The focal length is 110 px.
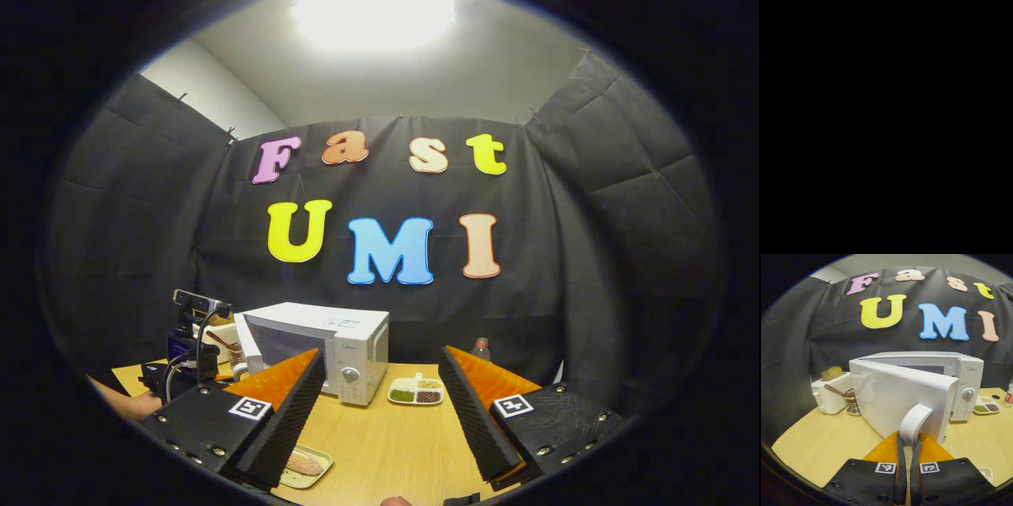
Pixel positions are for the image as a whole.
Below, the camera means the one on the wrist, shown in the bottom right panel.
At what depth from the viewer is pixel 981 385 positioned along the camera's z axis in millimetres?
627

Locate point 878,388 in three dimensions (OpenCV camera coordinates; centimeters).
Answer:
(-1.7, 1.8, 21.4)

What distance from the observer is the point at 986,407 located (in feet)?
1.170

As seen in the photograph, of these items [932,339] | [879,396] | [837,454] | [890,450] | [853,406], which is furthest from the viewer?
[932,339]

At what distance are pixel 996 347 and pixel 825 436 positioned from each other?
1.238 m

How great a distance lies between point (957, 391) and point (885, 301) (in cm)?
83.1

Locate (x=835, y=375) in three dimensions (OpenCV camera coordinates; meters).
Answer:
(-0.277, -0.029, 0.551)

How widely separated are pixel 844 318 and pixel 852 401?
0.717 m

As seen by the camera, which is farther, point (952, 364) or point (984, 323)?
point (984, 323)

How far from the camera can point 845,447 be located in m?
0.291

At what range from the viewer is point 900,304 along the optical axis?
0.629 m

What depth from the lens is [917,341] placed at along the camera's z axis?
70.5cm

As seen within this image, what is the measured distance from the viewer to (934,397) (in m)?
0.108

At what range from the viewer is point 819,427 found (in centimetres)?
38.5

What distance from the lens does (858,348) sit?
774 millimetres

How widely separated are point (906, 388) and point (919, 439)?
0.074 meters

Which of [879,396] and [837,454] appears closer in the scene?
[879,396]
